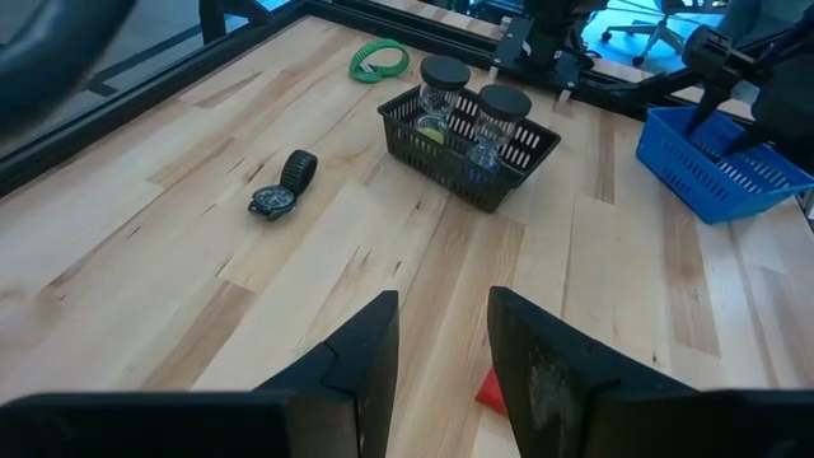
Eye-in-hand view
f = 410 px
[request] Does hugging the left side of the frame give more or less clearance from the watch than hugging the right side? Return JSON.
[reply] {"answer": "less"}
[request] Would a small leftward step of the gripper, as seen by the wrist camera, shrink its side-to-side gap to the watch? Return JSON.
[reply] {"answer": "yes"}
